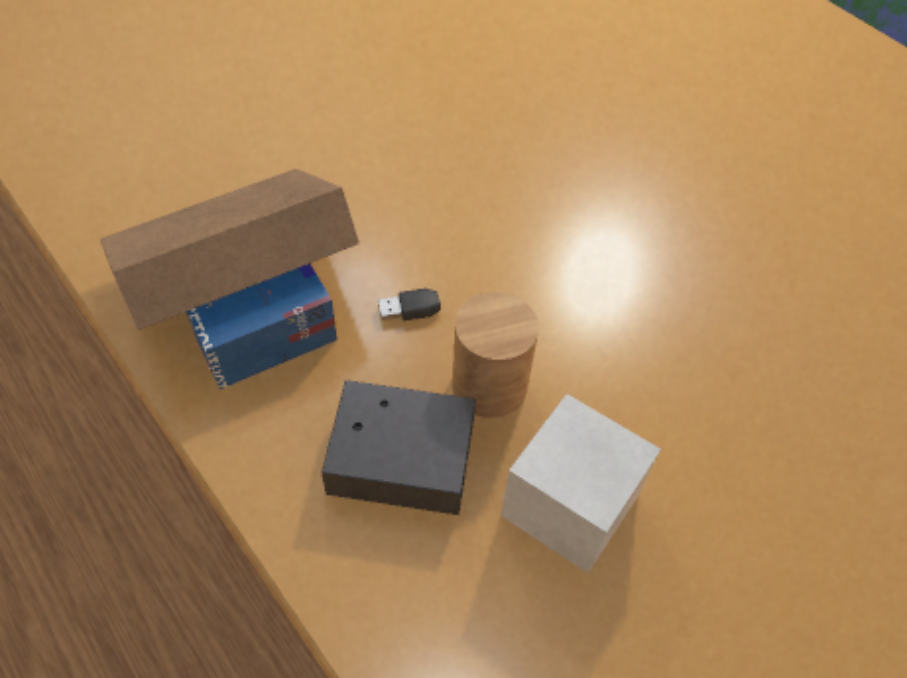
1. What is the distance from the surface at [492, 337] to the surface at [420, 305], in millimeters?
79
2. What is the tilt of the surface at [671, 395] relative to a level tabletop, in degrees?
0
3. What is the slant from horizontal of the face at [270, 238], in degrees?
56
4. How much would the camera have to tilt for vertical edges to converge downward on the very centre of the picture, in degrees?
35
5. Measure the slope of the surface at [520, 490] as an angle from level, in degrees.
89
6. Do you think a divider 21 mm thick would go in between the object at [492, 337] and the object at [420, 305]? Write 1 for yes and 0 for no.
1
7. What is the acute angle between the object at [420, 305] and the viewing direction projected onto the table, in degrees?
75
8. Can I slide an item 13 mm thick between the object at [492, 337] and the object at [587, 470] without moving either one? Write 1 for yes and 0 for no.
1
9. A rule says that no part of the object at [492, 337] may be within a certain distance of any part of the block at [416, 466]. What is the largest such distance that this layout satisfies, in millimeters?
5
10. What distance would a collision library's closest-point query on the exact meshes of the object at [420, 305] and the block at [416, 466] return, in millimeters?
55
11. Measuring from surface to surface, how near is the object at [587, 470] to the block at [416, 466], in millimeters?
20
